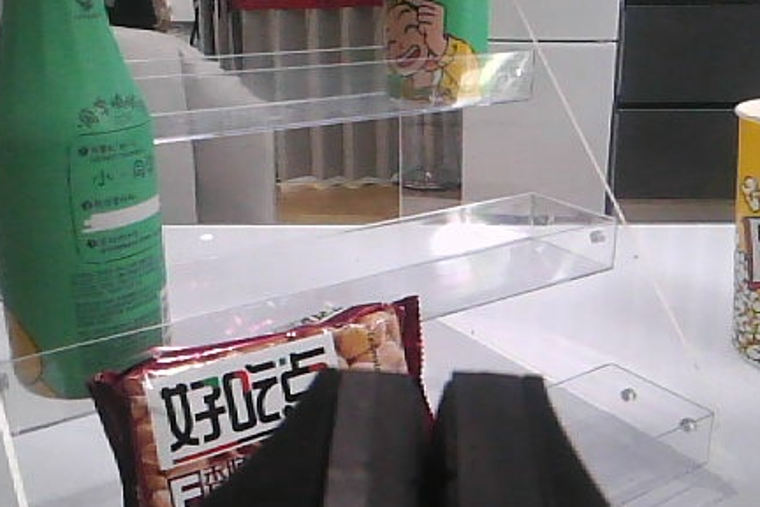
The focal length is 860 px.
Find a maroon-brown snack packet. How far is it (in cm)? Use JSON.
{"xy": [189, 412], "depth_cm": 32.9}
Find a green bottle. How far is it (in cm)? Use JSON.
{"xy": [67, 152], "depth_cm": 32.8}
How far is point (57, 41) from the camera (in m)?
0.327
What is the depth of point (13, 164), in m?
0.330
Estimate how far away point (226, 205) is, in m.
1.670
